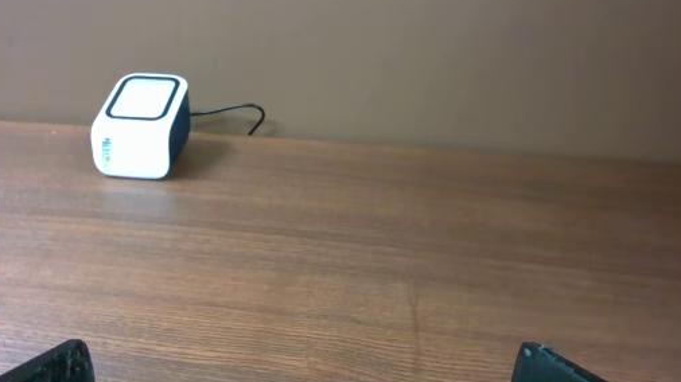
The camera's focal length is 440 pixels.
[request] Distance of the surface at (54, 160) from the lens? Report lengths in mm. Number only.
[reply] 500
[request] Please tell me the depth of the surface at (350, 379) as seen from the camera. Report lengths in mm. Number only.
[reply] 278
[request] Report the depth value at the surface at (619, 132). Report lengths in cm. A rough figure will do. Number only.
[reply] 61
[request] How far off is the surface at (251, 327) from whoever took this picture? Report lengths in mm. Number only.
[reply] 307
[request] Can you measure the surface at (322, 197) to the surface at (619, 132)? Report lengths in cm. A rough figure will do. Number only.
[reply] 42
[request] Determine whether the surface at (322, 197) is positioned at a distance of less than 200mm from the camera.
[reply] no
